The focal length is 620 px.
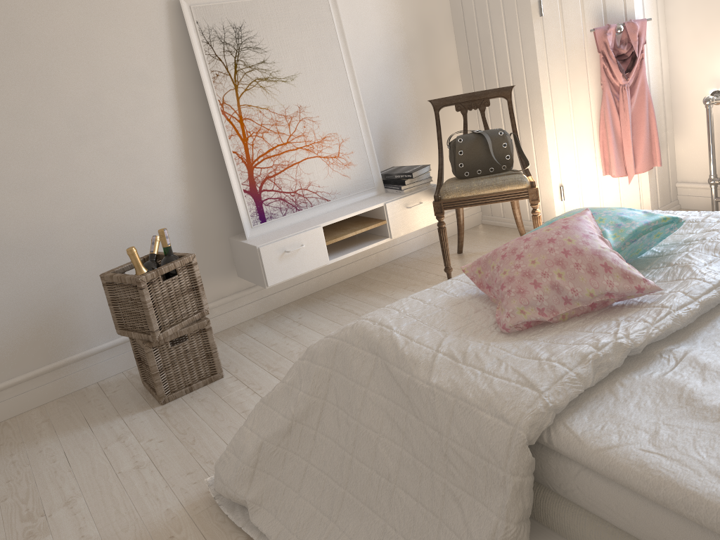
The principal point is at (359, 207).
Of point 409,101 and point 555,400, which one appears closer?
point 555,400

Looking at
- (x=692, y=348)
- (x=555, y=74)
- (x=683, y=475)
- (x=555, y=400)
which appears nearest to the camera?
(x=683, y=475)

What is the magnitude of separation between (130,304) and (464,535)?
1719 millimetres

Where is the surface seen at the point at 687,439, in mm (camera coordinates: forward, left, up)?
(997, -526, -373)

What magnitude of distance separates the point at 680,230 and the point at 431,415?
103 cm

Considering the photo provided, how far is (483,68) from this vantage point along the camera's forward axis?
373 centimetres

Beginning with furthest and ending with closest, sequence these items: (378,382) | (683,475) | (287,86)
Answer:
(287,86)
(378,382)
(683,475)

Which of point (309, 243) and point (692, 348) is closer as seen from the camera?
point (692, 348)

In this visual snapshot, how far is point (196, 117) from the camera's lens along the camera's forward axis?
2.96 meters

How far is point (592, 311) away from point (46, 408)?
7.54 ft

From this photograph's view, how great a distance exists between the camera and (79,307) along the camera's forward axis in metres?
2.74

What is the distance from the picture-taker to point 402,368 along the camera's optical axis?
1401 mm

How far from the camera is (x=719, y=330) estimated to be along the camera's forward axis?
51.3 inches

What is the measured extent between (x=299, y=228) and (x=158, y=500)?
1421mm

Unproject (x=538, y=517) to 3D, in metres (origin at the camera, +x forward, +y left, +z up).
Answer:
(1.15, -0.33, -0.58)

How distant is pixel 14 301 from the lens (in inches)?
102

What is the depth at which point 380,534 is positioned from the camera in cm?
135

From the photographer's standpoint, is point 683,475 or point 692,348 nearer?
point 683,475

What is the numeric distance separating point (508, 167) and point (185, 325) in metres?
1.76

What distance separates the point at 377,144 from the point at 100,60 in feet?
5.04

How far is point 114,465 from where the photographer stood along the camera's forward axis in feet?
6.93

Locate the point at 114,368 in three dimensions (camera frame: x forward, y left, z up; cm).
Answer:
(283, 112, -74)

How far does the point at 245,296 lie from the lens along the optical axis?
317 centimetres
